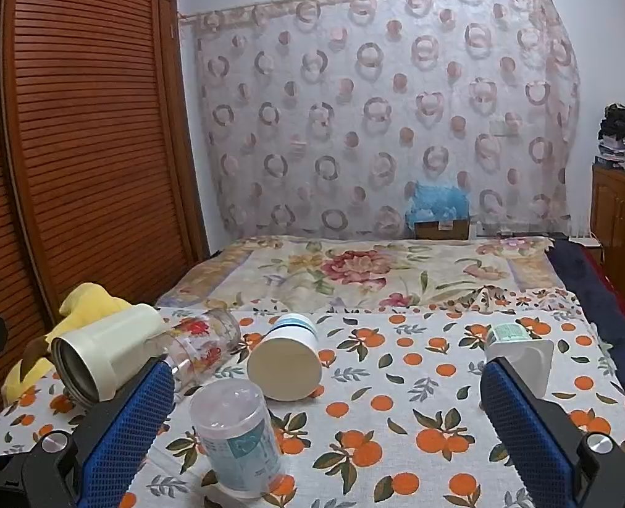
**Question:** How distant is point (143, 114) from point (24, 377)? I need it in meters. Format: JSON
**Answer:** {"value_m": 1.03}

**Question:** Between point (571, 282) and point (274, 248), how far is it? I need it in meters. Format: JSON
**Answer:** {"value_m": 1.14}

**Question:** Give me the range from the camera to point (274, 248). I need it in meters. Format: JSON
**Answer:** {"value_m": 1.58}

**Question:** Find the depth of point (192, 53). I need it in meters. Format: JSON
**Answer:** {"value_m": 2.21}

**Question:** What distance separates point (351, 170) from point (192, 53)? I need it in meters. Format: JSON
**Answer:** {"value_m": 1.34}

